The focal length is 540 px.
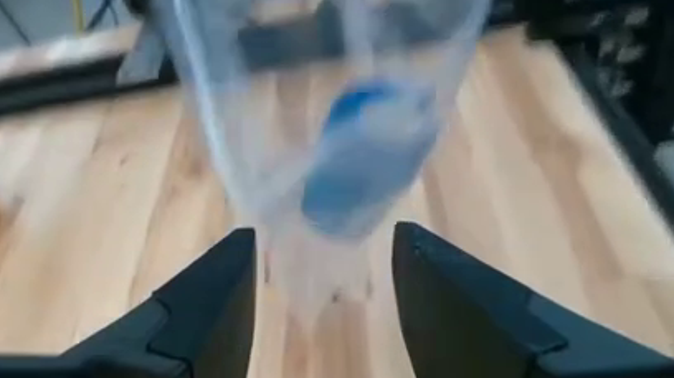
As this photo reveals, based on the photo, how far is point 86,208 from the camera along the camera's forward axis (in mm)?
459

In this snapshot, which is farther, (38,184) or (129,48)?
(129,48)

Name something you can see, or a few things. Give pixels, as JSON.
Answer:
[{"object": "blue roll", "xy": [352, 160]}, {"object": "bag", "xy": [318, 70]}]

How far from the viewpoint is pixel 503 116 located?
458 millimetres

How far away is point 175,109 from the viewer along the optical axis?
0.55 meters

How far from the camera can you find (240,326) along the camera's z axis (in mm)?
81

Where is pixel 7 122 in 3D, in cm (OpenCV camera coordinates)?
(-38.7, -7.7, 58.7)

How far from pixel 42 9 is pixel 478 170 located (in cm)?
342.1

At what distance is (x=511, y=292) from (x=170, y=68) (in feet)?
1.82

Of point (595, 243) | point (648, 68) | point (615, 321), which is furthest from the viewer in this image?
point (648, 68)

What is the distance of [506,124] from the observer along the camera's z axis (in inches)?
17.67

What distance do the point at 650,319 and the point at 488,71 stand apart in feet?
0.86

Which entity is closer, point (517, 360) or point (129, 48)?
point (517, 360)

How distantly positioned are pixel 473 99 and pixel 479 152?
0.224 ft

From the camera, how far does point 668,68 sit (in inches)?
22.50

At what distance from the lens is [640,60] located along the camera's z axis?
571mm

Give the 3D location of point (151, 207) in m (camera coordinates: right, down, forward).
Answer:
(-0.160, 0.016, 0.448)

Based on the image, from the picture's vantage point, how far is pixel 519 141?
0.43 m
